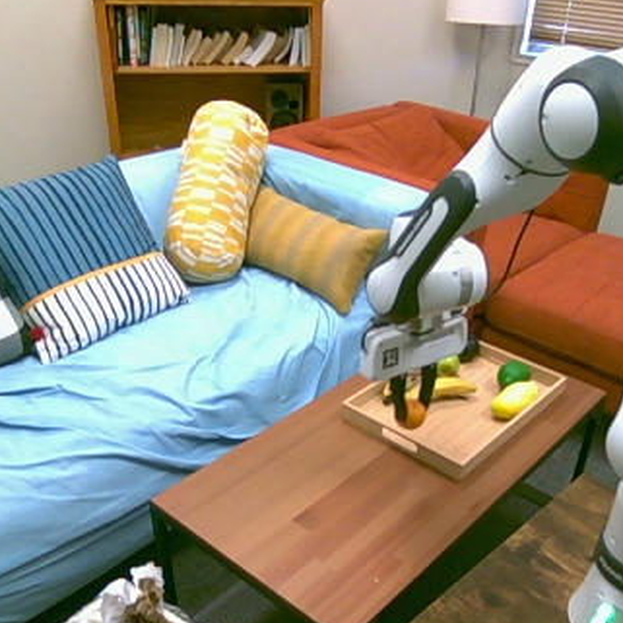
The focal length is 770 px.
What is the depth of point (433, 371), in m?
1.296
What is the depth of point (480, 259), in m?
1.090
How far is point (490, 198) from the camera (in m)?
0.913
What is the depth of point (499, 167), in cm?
89.1
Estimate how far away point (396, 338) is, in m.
1.213
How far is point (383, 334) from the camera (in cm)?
119.8
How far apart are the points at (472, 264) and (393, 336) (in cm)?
18.1
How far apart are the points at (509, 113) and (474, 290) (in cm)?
28.2
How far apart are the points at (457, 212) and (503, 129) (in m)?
0.106
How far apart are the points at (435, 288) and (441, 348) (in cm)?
22.5
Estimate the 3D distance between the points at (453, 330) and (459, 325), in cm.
1.3
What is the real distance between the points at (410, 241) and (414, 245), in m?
0.009
